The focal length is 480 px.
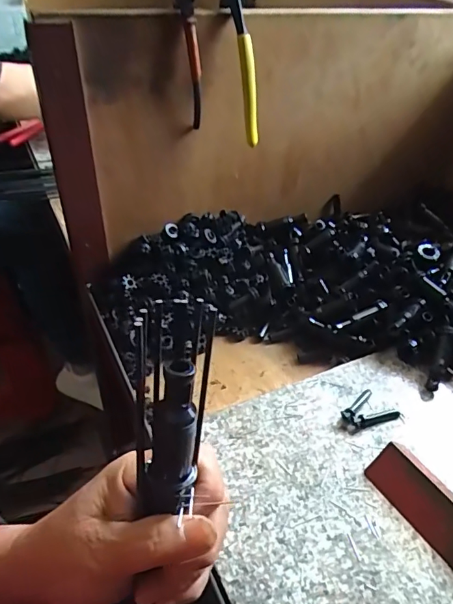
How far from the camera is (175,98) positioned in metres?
0.520

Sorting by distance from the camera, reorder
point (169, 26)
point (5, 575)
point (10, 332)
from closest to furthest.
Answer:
point (5, 575), point (169, 26), point (10, 332)

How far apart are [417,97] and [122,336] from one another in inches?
20.47

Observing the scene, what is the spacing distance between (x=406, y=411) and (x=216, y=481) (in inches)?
11.29

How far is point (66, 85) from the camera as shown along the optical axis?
1.412ft

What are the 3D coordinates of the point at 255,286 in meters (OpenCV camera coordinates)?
(0.036, -0.019, 0.584)

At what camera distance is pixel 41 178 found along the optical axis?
2.759 ft

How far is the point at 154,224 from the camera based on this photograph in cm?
59.7

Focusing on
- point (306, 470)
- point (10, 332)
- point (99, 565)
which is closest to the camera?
point (99, 565)

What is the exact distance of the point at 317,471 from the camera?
398mm

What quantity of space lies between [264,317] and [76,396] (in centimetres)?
93.2

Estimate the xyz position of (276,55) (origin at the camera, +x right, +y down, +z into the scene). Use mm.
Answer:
(57, -270, 541)

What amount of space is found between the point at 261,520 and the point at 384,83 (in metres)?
0.558

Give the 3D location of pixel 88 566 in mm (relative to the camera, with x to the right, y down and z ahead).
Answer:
(-63, 121, 221)

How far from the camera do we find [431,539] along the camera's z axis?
35.5cm

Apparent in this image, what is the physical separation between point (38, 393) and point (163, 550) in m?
1.267

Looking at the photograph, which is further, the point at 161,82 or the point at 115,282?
the point at 115,282

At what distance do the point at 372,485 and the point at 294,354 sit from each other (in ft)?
0.608

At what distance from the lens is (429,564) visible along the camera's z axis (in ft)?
1.113

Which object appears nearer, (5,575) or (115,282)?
(5,575)

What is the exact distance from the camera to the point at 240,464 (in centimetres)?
40.3

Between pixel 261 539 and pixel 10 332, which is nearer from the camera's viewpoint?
pixel 261 539

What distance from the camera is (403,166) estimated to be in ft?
2.451
